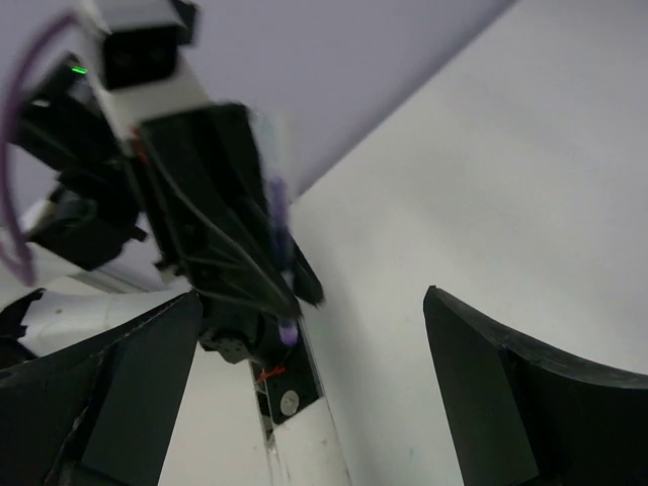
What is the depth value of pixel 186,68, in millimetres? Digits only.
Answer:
219
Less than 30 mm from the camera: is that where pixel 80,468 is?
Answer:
no
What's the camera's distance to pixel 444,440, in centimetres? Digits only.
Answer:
36.5
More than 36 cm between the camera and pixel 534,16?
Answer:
yes
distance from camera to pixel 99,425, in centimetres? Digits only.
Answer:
8.3
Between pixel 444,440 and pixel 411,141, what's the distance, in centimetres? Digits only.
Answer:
41.4
